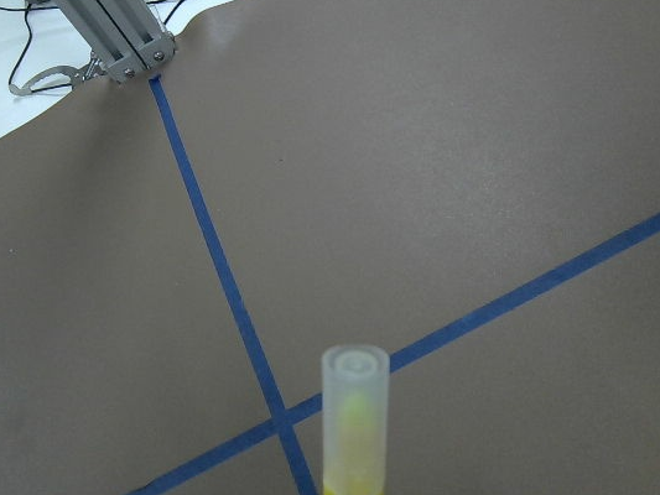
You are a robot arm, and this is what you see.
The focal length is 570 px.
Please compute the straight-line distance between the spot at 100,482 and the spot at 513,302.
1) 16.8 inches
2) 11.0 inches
2
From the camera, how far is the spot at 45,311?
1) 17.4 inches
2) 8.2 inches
1
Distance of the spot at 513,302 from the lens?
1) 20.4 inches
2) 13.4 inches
2
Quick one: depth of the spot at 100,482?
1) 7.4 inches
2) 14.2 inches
2
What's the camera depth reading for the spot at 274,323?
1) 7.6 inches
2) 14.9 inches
2
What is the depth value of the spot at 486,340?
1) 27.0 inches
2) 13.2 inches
2
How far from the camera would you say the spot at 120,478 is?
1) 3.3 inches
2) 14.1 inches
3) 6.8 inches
2
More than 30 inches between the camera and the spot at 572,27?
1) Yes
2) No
2
